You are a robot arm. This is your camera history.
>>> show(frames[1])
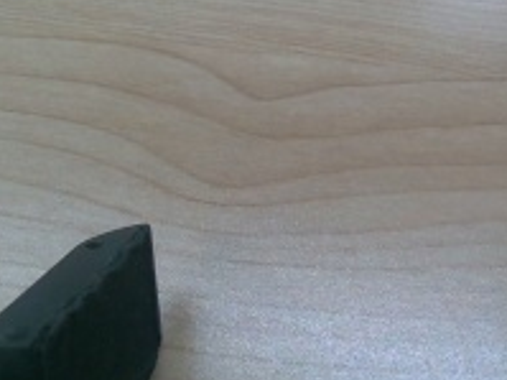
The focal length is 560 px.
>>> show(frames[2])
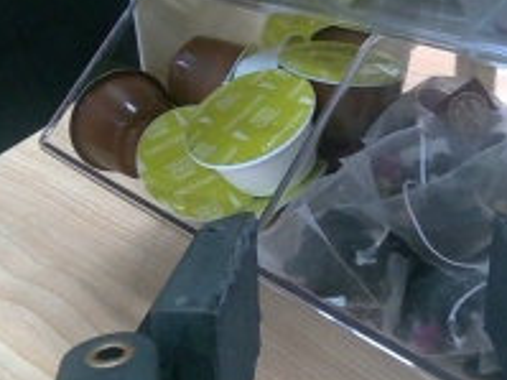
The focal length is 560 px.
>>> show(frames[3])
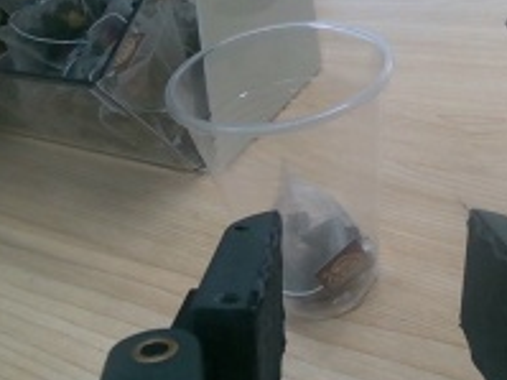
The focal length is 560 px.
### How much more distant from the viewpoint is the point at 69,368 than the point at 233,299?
14.5 centimeters

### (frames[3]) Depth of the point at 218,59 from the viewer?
20.0 centimeters

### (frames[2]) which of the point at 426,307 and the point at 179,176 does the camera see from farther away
The point at 179,176

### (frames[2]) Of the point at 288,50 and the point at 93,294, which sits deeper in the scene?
The point at 93,294

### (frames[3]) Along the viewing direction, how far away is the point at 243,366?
7.5 centimeters

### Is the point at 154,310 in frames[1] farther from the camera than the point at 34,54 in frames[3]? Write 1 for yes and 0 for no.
0

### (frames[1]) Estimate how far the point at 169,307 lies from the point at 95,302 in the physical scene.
3.8 centimeters

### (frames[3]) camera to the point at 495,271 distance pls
8.6 centimeters

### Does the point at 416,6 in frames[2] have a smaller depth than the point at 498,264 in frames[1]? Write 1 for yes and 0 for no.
0

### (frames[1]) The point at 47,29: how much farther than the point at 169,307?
4.5 centimeters

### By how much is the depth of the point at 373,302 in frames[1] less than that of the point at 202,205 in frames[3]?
18.3 centimeters

